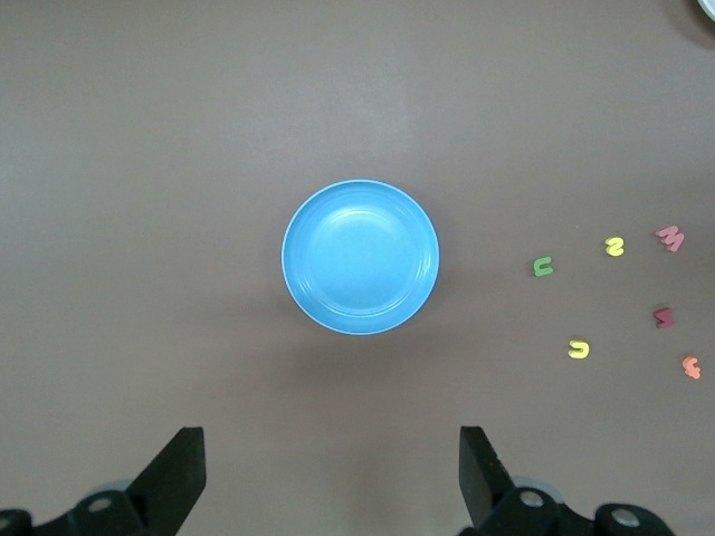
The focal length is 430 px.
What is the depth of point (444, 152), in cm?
54.7
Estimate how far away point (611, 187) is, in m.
0.557
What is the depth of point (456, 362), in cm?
59.6
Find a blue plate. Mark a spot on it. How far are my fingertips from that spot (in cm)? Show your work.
Where the fingertips would meet: pixel (333, 436), depth ≈ 16.4 cm
Blue plate: pixel (361, 248), depth ≈ 56.2 cm
Ahead = object depth − fingertip depth = 56.2 − 16.4 = 39.8 cm
Right of the fingertips ≈ 1.1 cm
Down from the fingertips ≈ -9.4 cm
Straight-line distance = √(ahead² + right² + down²) = √(39.8² + 1.1² + (-9.4)²) = 40.9 cm
